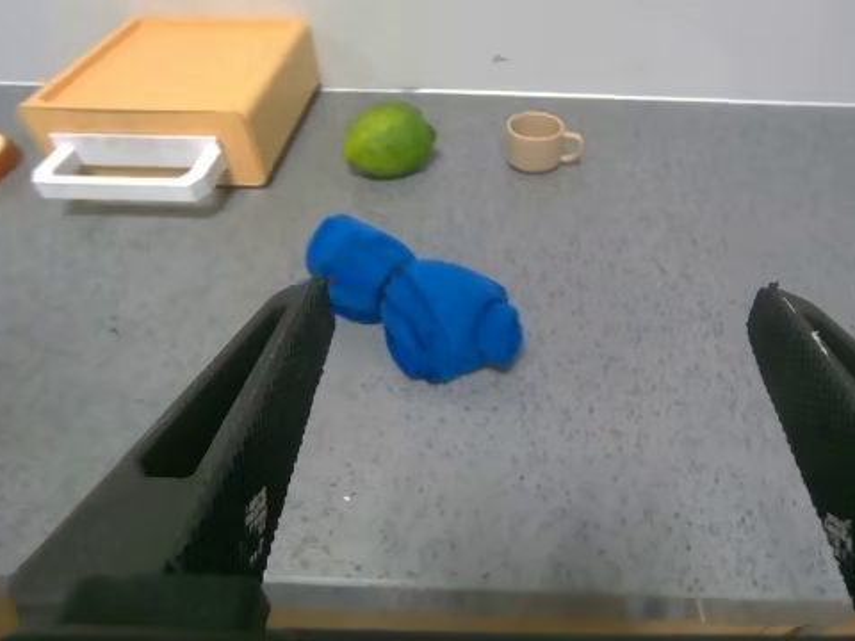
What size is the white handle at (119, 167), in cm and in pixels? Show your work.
Real size ≈ 15.4 cm
Opposite edges: (38, 166), (225, 169)
Size in the image = √((225 - 38)² + (169 - 166)²) = 187 px
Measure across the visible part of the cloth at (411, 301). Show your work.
Real size ≈ 6.7 cm
Opposite edges: (390, 351), (430, 260)
Size in the image = √((430 - 390)² + (351 - 260)²) = 99 px
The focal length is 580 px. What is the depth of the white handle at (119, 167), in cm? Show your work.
Depth = focal length × real size / size in the image = 580 × 15.4 / 187 = 47.8 cm
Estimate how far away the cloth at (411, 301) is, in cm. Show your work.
Depth = focal length × real size / size in the image = 580 × 6.7 / 99 = 39.3 cm
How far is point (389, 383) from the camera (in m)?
0.39
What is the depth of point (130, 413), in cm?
37.1
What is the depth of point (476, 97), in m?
0.67
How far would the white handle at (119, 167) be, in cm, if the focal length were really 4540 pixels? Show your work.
Depth = focal length × real size / size in the image = 4540 × 15.4 / 187 = 373.9 cm
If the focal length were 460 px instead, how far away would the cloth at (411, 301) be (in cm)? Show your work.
Depth = focal length × real size / size in the image = 460 × 6.7 / 99 = 31.1 cm
